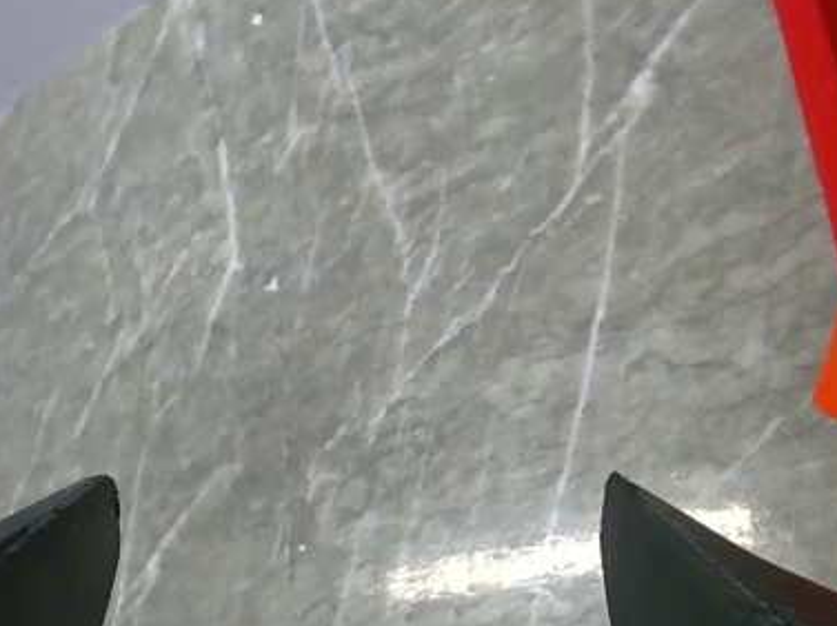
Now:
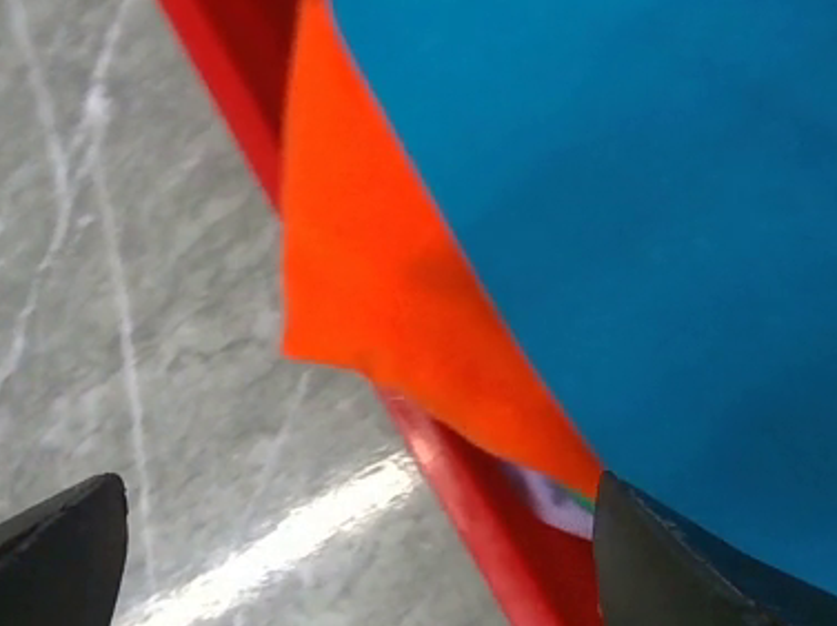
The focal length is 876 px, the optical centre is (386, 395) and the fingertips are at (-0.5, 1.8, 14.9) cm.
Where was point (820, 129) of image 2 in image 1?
out of view
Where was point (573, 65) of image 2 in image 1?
out of view
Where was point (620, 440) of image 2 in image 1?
out of view
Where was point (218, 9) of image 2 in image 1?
[835, 19]
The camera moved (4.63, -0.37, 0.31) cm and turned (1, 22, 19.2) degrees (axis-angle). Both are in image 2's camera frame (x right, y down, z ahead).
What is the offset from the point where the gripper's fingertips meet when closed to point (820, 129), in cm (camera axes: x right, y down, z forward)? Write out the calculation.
In image 1: out of view, so can't triangulate
Depth ≈ 17.1 cm
Right of the camera = (x − centre x) × depth / focal length = (820 − 386) × 17.1 / 876 = 8.5 cm
Down from the camera = (y − centre y) × depth / focal length = (129 − 395) × 17.1 / 876 = -5.2 cm
From the fingertips = (right, down, depth) − fingertips = (8.5, -5.2, 17.1) − (-0.5, 1.8, 14.9) = (9.0, -7.0, 2.2) cm
Between the fingers? no
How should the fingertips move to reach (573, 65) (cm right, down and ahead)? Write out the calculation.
In image 1: out of view, so can't triangulate
Depth ≈ 19.0 cm
Right of the camera = (x − centre x) × depth / focal length = (573 − 386) × 19.0 / 876 = 4.1 cm
Down from the camera = (y − centre y) × depth / focal length = (65 − 395) × 19.0 / 876 = -7.2 cm
From the fingertips = (right, down, depth) − fingertips = (4.1, -7.2, 19.0) − (-0.5, 1.8, 14.9) = (4.6, -9.0, 4.1) cm
Between the fingers? no
